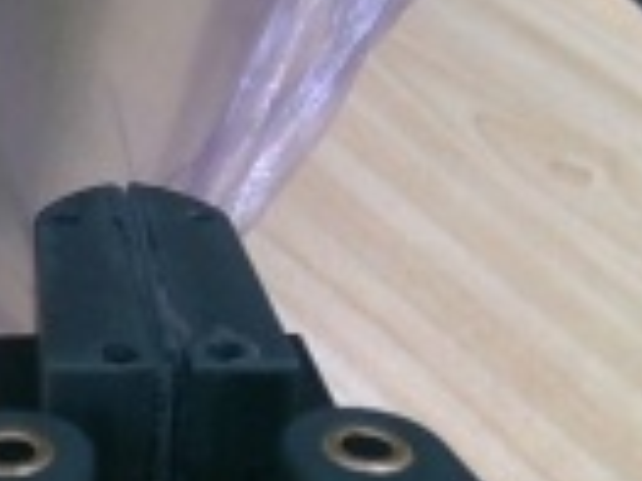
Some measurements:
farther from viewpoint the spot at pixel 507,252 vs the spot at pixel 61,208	the spot at pixel 507,252
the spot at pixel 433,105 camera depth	258 mm
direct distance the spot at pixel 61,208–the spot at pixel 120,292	29 mm
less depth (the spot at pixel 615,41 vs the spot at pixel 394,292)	the spot at pixel 394,292
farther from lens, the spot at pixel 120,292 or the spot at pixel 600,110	the spot at pixel 600,110
